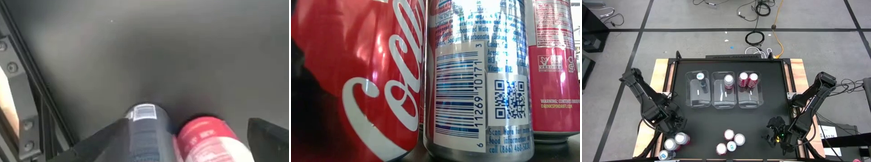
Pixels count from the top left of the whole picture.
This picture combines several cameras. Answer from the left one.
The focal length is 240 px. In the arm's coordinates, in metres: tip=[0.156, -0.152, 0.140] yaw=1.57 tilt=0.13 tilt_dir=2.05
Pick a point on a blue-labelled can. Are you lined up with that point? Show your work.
Blue-labelled can: at (145, 146)
Going straight down, the gripper lands at: (160, 65)
Offset right in the image ≈ -0.019 m
Offset up in the image ≈ -0.040 m
Image right, in the arm's axes = (cos(yaw), sin(yaw)) = (cos(1.57), sin(1.57)) = (0.001, 1.000)
Image up, in the arm's axes = (-sin(yaw), cos(yaw)) = (-1.000, 0.001)
Move = offset right × image right + offset up × image up = -0.019 × (0.001, 1.000) + (-0.040) × (-1.000, 0.001) = (0.040, -0.019) m
New position = tip + move = (0.156, -0.152) + (0.040, -0.019) = (0.196, -0.171) m
Distance to move = √(0.040² + (-0.019)²) = 0.044 m
Lined up (within 0.02 m)? 0.044 ≥ 0.02, so no
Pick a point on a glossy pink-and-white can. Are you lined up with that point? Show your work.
Glossy pink-and-white can: at (212, 155)
Going straight down, the gripper lands at: (160, 65)
Offset right in the image ≈ 0.033 m
Offset up in the image ≈ -0.057 m
Image right, in the arm's axes = (cos(yaw), sin(yaw)) = (cos(1.57), sin(1.57)) = (0.001, 1.000)
Image up, in the arm's axes = (-sin(yaw), cos(yaw)) = (-1.000, 0.001)
Move = offset right × image right + offset up × image up = 0.033 × (0.001, 1.000) + (-0.057) × (-1.000, 0.001) = (0.057, 0.033) m
New position = tip + move = (0.156, -0.152) + (0.057, 0.033) = (0.213, -0.119) m
Distance to move = √(0.057² + 0.033²) = 0.066 m
Lined up (within 0.02 m)? 0.066 ≥ 0.02, so no
